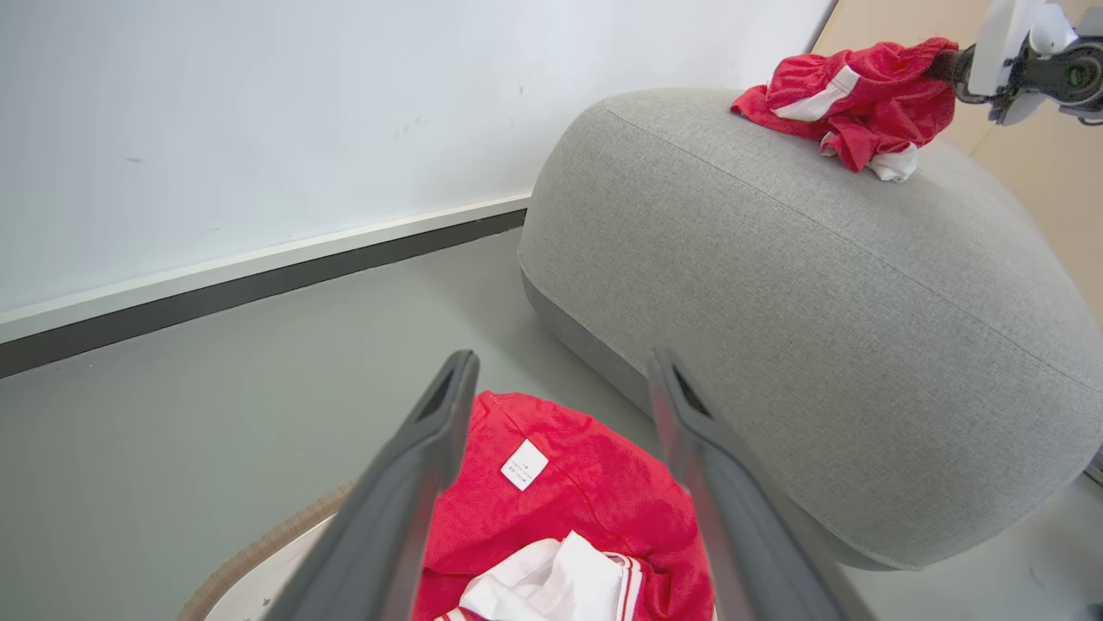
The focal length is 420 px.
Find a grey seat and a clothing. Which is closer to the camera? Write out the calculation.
Grey seat: at (863, 303), depth ~ 32.2 cm
Clothing: at (856, 100), depth ~ 35.9 cm
Compare the depths: 32.2 < 35.9
Closer to the camera: grey seat
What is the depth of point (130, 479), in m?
0.35
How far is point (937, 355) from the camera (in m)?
0.30
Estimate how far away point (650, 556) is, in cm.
31.3
